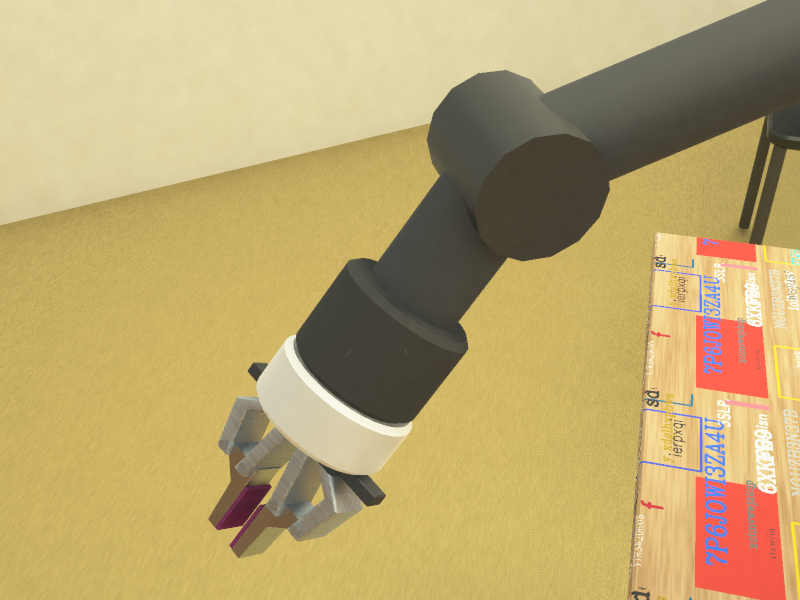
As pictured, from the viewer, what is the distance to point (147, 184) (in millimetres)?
2689

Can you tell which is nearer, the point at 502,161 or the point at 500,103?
the point at 502,161

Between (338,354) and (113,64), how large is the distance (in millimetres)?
2299

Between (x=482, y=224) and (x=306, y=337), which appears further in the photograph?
(x=306, y=337)

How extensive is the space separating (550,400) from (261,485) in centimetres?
160.6

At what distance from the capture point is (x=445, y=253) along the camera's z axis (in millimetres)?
368

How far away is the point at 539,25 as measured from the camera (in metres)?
3.017

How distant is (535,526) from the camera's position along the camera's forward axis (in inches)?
67.47

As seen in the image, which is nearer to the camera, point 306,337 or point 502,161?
point 502,161

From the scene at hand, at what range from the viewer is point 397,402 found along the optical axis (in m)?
0.379

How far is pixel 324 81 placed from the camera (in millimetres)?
2771

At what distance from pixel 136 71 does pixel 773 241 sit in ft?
5.699

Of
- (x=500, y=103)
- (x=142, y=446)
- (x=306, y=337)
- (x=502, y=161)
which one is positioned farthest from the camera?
(x=142, y=446)

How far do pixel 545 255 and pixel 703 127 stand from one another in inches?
3.07

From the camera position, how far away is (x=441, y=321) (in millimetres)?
379

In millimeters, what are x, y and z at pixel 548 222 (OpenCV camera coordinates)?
(57, -30, 361)

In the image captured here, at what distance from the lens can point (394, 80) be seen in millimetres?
2879

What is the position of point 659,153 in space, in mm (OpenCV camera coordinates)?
(101, -57, 368)

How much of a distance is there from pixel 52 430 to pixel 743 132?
2.215m

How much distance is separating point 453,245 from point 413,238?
0.018 metres

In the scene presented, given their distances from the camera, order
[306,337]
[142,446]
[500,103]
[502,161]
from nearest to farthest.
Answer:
[502,161], [500,103], [306,337], [142,446]

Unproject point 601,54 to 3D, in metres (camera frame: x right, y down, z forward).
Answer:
(0.686, -0.835, 3.200)

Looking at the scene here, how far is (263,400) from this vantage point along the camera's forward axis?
0.389m
